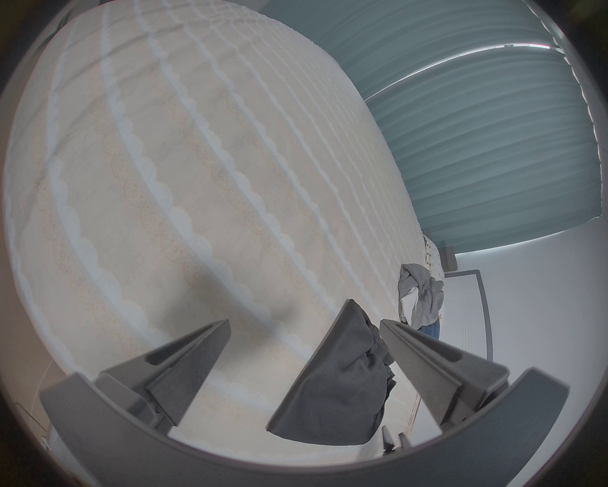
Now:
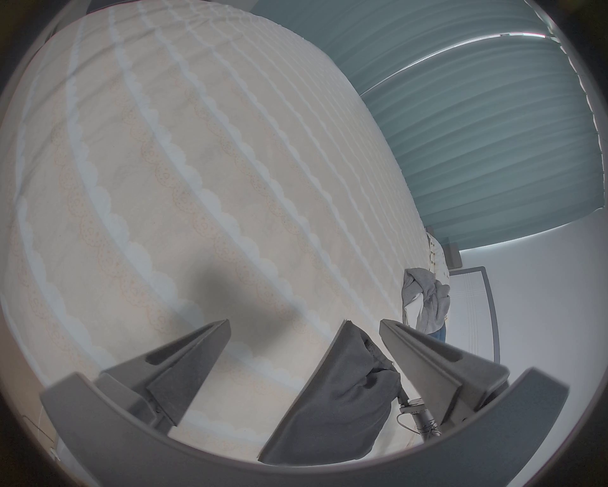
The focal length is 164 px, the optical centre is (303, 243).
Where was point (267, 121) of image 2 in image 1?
[285, 120]
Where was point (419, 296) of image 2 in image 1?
[414, 289]
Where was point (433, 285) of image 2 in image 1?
[428, 281]
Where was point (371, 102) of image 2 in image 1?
[375, 107]
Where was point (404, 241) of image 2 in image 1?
[401, 238]
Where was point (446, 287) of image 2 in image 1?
[441, 283]
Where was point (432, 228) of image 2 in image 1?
[429, 231]
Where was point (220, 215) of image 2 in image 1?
[250, 193]
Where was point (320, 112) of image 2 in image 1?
[328, 114]
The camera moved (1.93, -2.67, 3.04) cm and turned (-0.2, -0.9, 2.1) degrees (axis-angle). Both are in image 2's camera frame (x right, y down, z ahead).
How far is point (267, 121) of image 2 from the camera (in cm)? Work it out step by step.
Match in image 1: (285, 120)
Lens distortion: too large to triangulate
Depth ≈ 20.3 cm
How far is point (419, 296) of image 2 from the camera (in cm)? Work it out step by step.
Match in image 1: (414, 289)
Lens distortion: too large to triangulate
Depth ≈ 42.7 cm
